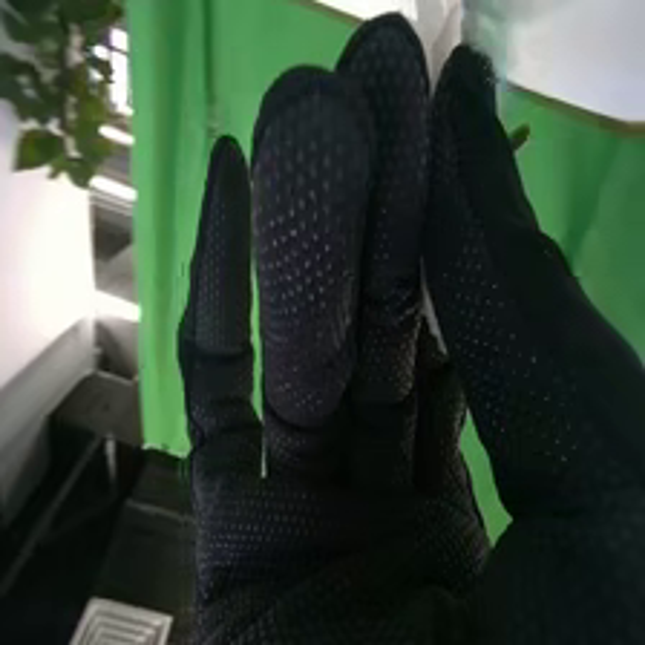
please estimate depth for the point at (128, 237)
(1) 1.84 meters
(2) 5.68 meters
(3) 3.24 meters
3
please estimate depth for the point at (10, 289)
(1) 1.05 meters
(2) 0.23 meters
(3) 0.49 meters
(4) 2.26 meters
4
please estimate depth for the point at (617, 306)
(1) 0.62 meters
(2) 0.33 meters
(3) 2.11 meters
(4) 1.14 meters
4
please estimate depth for the point at (249, 61)
(1) 0.22 meters
(2) 0.38 meters
(3) 0.64 meters
(4) 1.07 meters
4
please estimate depth for the point at (168, 390)
(1) 1.98 meters
(2) 0.92 meters
(3) 0.63 meters
(4) 1.35 meters
4
please estimate depth for the point at (70, 436)
(1) 2.68 meters
(2) 1.34 meters
1
Tell me the distance from the viewpoint to the point at (76, 583).
(1) 1.95 meters
(2) 1.15 meters
1
Measure the point at (10, 289) to the point at (168, 390), straight line.
(1) 1.81 meters
(2) 2.59 meters
1
